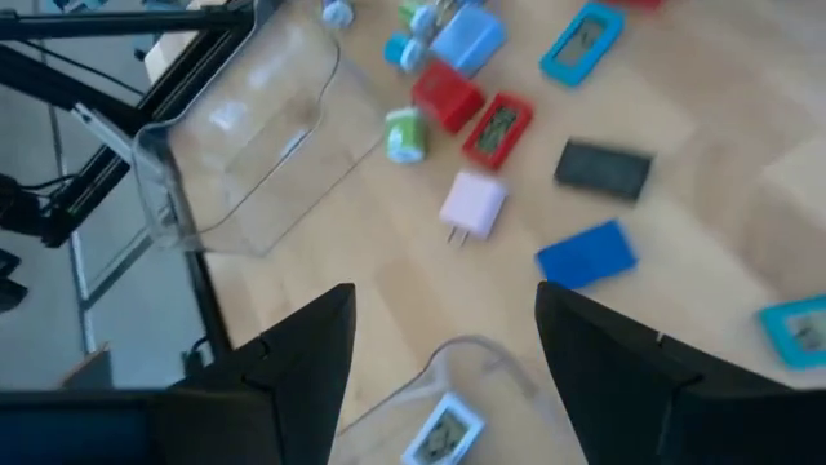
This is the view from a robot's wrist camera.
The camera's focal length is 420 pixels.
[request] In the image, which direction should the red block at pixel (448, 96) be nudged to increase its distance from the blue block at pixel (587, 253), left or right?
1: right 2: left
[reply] 2
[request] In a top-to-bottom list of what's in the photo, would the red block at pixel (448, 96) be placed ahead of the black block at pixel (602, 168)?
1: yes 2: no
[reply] 1
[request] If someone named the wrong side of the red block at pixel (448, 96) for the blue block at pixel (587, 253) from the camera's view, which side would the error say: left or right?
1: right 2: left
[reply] 2
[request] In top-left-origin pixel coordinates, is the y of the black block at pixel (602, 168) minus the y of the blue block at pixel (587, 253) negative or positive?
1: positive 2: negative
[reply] 2
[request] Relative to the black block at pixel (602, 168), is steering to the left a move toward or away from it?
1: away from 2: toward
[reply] 1
